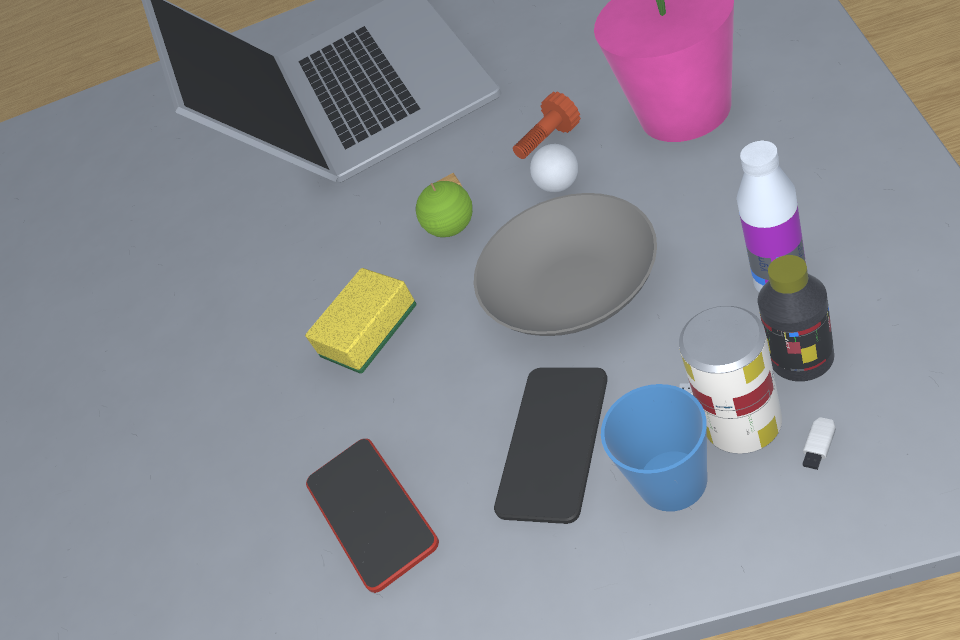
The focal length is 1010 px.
Is the bowl at column 565, row 264 or the point at column 299, row 22 the nearer one?
Options: the point at column 299, row 22 | the bowl at column 565, row 264
the bowl at column 565, row 264
In this image, is the point at column 506, row 100 over 200 cm away from the camera?
Options: No | Yes
No
depth check: the bottle at column 796, row 320 vs the point at column 522, row 341, which is farther
Options: the bottle at column 796, row 320 | the point at column 522, row 341
the point at column 522, row 341
Tell me the distance between the bottle at column 796, row 320 and the phone at column 552, row 446.
Options: 4.3 cm | 7.6 cm | 13.5 cm | 23.9 cm
23.9 cm
